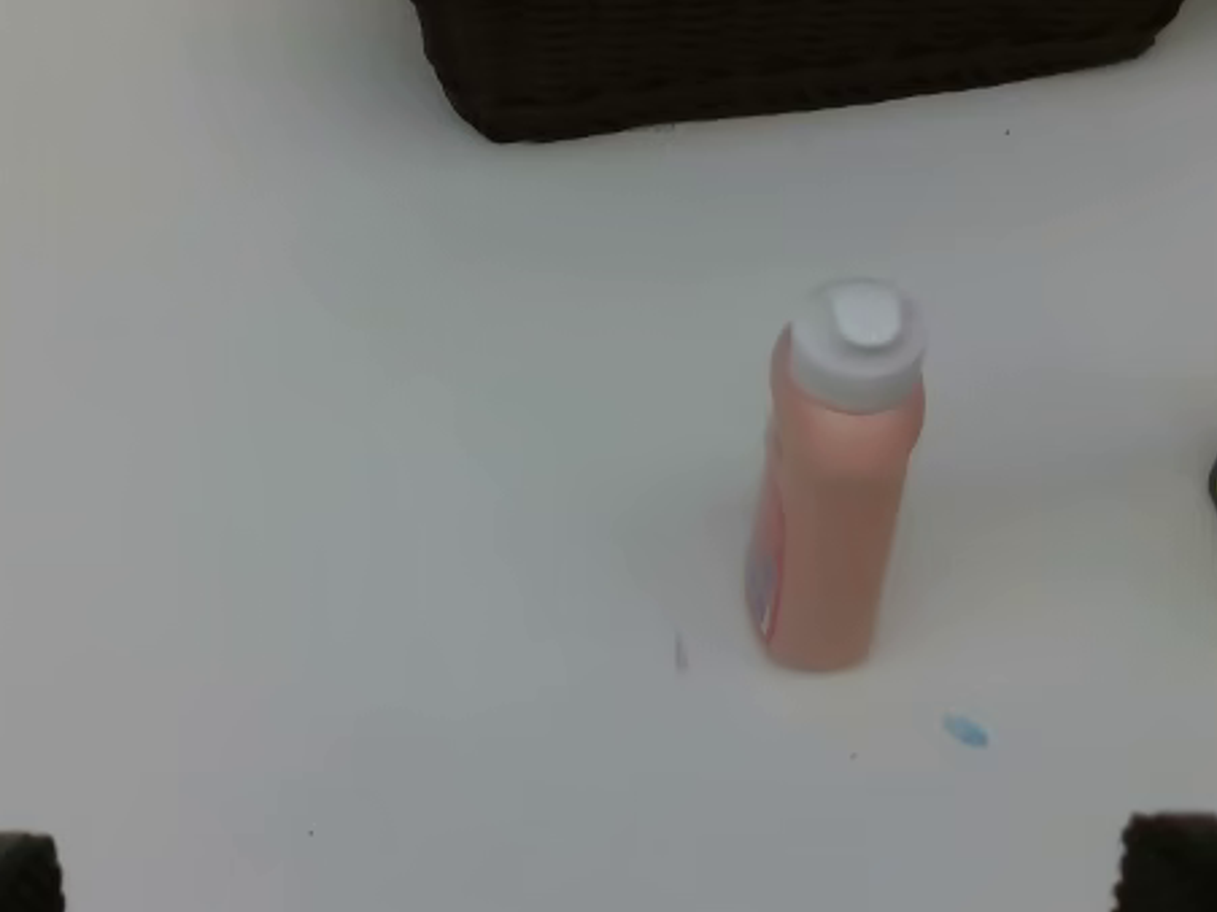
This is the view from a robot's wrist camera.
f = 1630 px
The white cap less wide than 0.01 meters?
No.
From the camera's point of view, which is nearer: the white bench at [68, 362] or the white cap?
The white cap.
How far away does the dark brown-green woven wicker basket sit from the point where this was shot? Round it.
Approx. 0.53 meters.
